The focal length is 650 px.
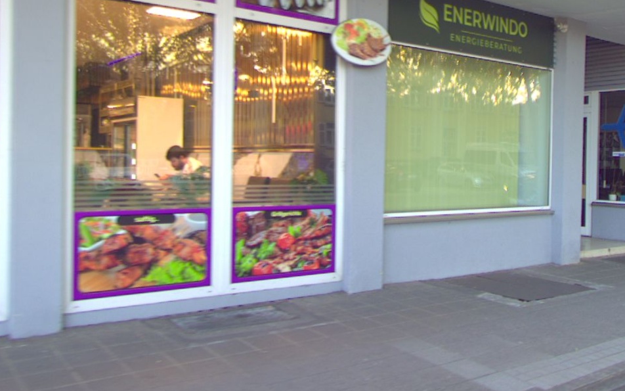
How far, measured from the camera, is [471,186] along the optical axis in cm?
842

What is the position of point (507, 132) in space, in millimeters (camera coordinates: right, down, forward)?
(2688, -833, 8764)

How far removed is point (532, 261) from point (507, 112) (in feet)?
6.47

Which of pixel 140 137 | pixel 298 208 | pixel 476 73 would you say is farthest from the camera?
pixel 140 137

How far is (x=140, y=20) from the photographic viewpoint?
9081 mm

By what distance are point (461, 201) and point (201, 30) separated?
4.39m

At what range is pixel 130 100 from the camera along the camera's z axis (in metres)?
9.60

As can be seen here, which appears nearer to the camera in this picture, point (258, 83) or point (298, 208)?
point (298, 208)

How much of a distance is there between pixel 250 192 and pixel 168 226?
0.85 meters

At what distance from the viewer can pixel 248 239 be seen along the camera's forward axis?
593 centimetres

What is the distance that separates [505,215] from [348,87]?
9.26ft

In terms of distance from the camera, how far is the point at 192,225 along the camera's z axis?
223 inches

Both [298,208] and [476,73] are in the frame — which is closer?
[298,208]

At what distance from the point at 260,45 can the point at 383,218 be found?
2697 mm

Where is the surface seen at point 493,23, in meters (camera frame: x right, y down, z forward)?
(2.18, -1.99, 7.64)

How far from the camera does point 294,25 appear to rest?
19.9 ft

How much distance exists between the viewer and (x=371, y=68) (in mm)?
6439

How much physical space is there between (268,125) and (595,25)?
494cm

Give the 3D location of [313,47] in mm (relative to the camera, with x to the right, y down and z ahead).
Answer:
(15, -1444, 6581)

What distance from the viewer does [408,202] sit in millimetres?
7831

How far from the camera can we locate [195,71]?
9.60 metres

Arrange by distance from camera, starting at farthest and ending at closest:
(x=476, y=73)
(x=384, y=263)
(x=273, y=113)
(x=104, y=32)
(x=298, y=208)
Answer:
(x=104, y=32) → (x=476, y=73) → (x=273, y=113) → (x=384, y=263) → (x=298, y=208)

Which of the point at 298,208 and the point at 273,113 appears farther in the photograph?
the point at 273,113
